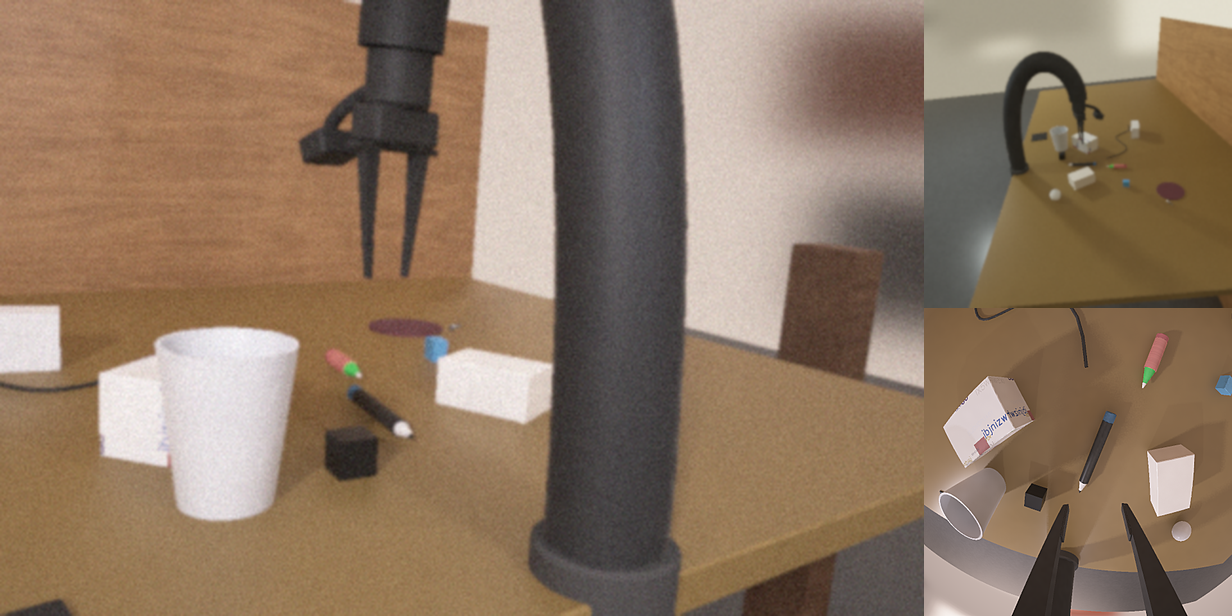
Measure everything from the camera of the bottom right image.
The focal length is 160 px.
camera range to the box at column 1170, row 478 (inches):
7.6
Euclidean distance the marker at column 1097, row 448 to point column 1175, row 421 (inches):
5.0
the ball at column 1181, row 531 distance from lens (inches):
9.6
farther of point column 1182, row 513 and the marker at column 1097, row 448:
point column 1182, row 513
spatial distance the box at column 1170, row 478 to the cube at column 1035, row 497 (inches):
8.1
point column 950, row 513-the block at column 1225, row 385 closer to camera:
block at column 1225, row 385
